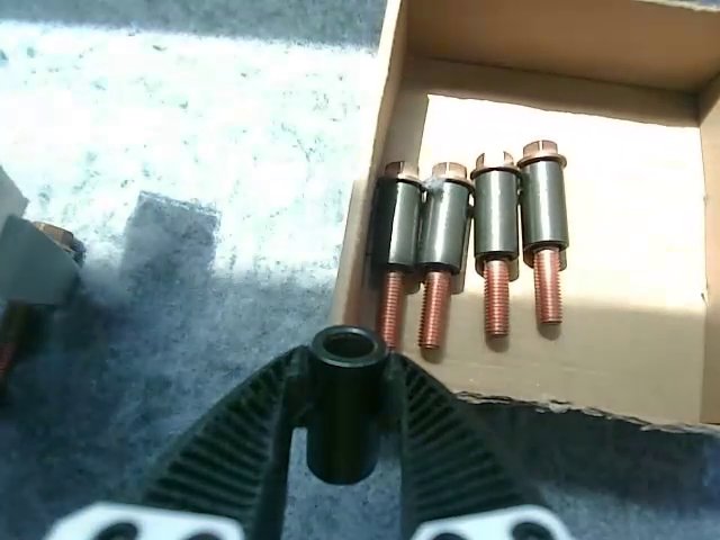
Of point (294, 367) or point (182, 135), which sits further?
point (182, 135)

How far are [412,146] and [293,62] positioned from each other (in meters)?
0.07

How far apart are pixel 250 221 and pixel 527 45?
0.464 ft

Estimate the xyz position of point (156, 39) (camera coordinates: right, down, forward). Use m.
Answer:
(-0.101, -0.108, 0.239)

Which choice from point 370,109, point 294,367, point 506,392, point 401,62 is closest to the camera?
point 294,367

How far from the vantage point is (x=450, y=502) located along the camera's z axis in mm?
79

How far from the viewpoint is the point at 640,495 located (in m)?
0.19

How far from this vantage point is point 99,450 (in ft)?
0.62

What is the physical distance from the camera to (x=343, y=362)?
10.7 centimetres

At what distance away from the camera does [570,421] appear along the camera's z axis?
19.6 cm

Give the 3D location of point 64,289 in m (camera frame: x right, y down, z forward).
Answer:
(-0.119, 0.007, 0.197)

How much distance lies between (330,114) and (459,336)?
11.4 cm

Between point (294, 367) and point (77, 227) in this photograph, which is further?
point (77, 227)

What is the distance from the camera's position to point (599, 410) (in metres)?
0.15

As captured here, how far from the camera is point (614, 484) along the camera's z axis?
0.19 metres

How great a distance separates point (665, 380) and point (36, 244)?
0.756 ft

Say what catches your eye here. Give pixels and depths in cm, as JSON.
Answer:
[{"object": "cardboard box", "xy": [540, 46], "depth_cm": 22.1}]

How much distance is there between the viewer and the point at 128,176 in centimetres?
22.0
